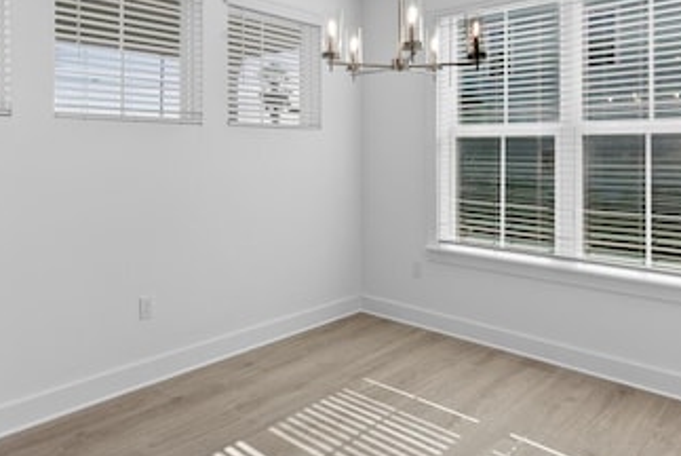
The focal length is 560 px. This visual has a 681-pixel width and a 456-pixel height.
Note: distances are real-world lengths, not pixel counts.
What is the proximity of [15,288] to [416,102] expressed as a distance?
2856mm

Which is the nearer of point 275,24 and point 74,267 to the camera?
point 74,267

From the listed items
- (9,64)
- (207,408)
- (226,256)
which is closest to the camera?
(9,64)

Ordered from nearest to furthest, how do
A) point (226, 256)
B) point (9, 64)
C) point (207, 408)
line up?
point (9, 64), point (207, 408), point (226, 256)

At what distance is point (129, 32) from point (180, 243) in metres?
1.27

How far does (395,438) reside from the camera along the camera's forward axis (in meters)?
2.80

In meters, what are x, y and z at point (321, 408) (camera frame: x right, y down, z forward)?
(-0.10, 0.92, 3.09)

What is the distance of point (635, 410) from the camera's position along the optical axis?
303 cm

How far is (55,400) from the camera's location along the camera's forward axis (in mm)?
2973

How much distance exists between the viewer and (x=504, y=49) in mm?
3691

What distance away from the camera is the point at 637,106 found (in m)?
3.17

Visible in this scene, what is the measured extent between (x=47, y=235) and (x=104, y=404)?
958 mm

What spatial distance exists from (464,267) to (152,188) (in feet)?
7.19

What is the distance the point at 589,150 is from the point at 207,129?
238 cm

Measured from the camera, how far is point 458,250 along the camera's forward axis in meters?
4.09

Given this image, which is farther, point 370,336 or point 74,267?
point 370,336

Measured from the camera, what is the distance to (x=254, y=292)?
391 cm

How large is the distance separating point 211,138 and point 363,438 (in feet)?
6.37

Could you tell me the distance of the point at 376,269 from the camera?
4630 mm

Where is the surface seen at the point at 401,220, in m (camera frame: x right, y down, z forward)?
(0.48, -0.08, 4.40)

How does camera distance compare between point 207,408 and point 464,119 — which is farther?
point 464,119

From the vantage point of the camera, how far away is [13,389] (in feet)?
9.29

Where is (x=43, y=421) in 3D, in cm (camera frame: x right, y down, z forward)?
(-148, 93, 293)
